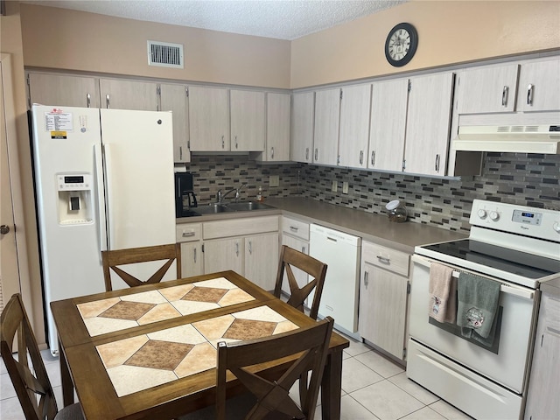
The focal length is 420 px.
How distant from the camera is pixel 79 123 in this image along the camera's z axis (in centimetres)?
276

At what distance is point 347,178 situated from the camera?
404 centimetres

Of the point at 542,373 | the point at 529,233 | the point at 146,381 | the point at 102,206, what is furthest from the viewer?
the point at 102,206

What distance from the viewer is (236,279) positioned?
91.0 inches

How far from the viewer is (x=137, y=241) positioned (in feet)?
9.99

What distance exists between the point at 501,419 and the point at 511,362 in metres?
0.33

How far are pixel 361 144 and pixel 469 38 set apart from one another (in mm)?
1127

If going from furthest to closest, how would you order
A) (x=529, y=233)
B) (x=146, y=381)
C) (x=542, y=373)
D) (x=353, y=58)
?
(x=353, y=58)
(x=529, y=233)
(x=542, y=373)
(x=146, y=381)

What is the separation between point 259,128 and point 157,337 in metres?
2.77

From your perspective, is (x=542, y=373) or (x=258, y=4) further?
(x=258, y=4)

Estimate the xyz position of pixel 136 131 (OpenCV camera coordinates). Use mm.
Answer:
(-994, -544, 2941)

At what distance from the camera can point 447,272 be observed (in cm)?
232

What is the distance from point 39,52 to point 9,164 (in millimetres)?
907

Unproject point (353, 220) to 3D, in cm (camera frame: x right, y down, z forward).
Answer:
(59, 8, 344)

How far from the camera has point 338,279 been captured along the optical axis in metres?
3.28

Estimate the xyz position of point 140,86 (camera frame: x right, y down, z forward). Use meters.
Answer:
(-1.15, -1.02, 3.49)

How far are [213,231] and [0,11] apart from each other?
82.3 inches

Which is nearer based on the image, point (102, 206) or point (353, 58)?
point (102, 206)

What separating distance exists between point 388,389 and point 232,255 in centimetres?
173

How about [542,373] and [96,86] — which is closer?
[542,373]

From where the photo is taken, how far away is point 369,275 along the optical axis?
300 cm

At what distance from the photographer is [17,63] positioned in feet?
8.93

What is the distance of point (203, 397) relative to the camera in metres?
1.30
